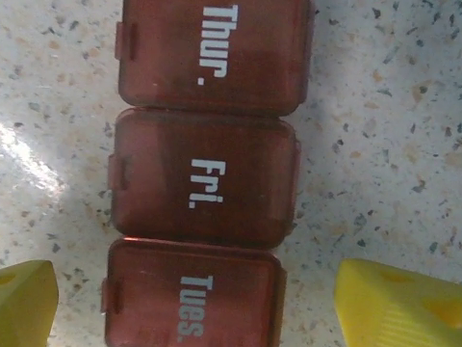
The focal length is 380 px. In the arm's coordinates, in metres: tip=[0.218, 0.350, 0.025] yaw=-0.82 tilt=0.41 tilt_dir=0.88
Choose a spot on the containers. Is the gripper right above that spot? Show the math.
Containers: pixel (208, 179)
Going straight down, the gripper lands at: (194, 278)
Error right in the picture ≈ 0.004 m
Error up in the picture ≈ 0.025 m
Picture right, in the arm's axes = (cos(yaw), sin(yaw)) = (cos(-0.82), sin(-0.82)) = (0.682, -0.731)
Picture up, in the arm's axes = (-sin(yaw), cos(yaw)) = (0.731, 0.682)
Move = error right × picture right + error up × picture up = 0.004 × (0.682, -0.731) + 0.025 × (0.731, 0.682) = (0.021, 0.014) m
Target = tip + move = (0.218, 0.350) + (0.021, 0.014) = (0.239, 0.364) m
Distance to move = √(0.021² + 0.014²) = 0.025 m
Lined up (within 0.02 m)? 0.025 ≥ 0.02, so no
